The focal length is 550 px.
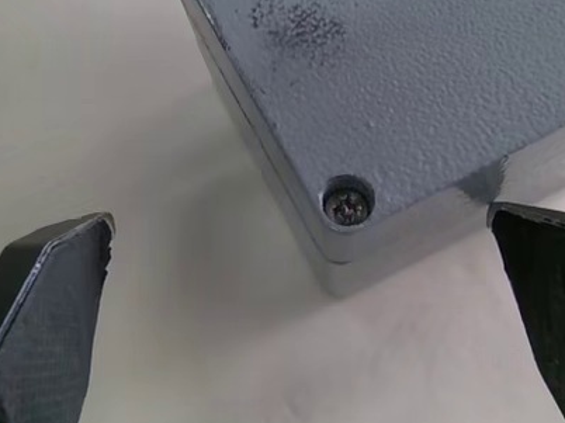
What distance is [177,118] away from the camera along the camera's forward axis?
14.5 centimetres

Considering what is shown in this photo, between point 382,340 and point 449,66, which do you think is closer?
point 449,66

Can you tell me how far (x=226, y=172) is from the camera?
13.9 centimetres

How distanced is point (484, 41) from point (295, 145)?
34mm

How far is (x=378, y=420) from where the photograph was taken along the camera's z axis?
11.8 centimetres

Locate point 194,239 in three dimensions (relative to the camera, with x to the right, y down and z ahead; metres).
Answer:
(-0.021, 0.007, 0.132)

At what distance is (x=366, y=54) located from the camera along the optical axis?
8.7cm

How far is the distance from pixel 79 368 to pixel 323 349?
0.185 feet

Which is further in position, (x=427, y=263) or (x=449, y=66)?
(x=427, y=263)

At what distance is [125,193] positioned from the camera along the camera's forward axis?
0.452 feet

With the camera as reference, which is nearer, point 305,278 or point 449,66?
point 449,66

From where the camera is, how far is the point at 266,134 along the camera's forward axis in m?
0.09

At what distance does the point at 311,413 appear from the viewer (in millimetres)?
119

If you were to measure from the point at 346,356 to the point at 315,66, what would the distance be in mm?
67

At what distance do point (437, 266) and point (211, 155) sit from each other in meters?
0.06

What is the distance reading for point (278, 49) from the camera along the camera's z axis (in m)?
0.09

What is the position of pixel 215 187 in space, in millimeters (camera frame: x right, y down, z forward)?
(-17, -6, 138)

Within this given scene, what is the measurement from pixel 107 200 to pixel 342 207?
0.256ft

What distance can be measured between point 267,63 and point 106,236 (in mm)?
47

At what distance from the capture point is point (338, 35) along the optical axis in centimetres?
8.8

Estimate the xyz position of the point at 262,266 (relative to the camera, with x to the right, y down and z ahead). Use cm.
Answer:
(-0.5, 1.3, 13.1)
